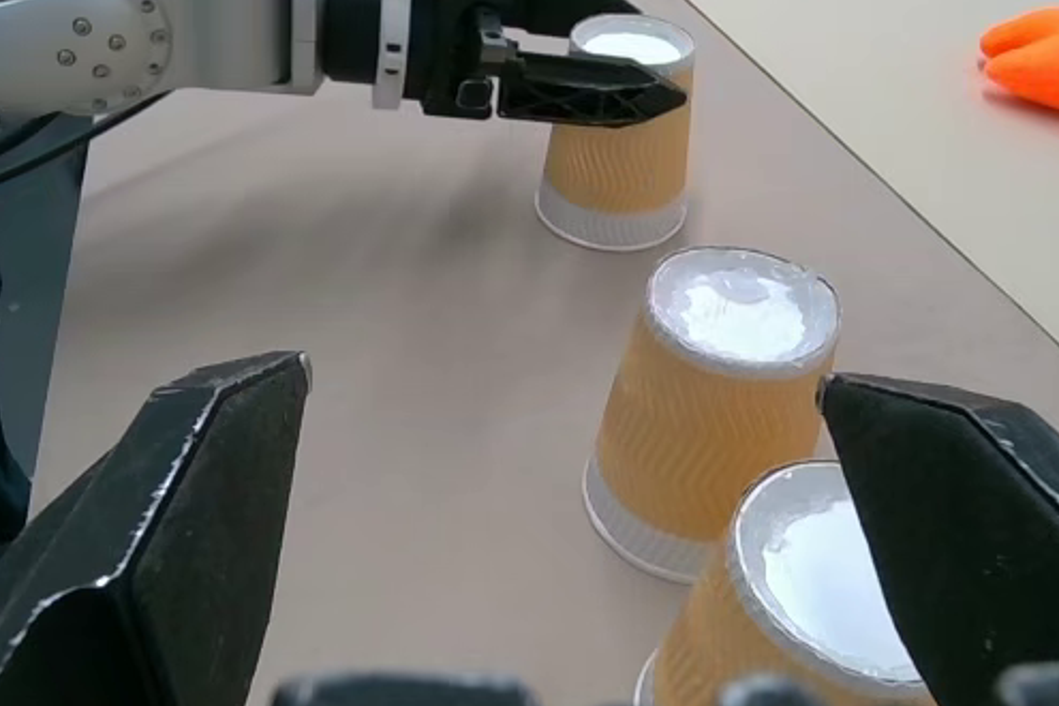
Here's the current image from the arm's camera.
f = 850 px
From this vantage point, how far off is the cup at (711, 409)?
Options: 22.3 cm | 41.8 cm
22.3 cm
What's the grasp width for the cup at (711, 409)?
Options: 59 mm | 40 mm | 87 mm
59 mm
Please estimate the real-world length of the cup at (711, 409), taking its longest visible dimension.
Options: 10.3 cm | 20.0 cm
10.3 cm
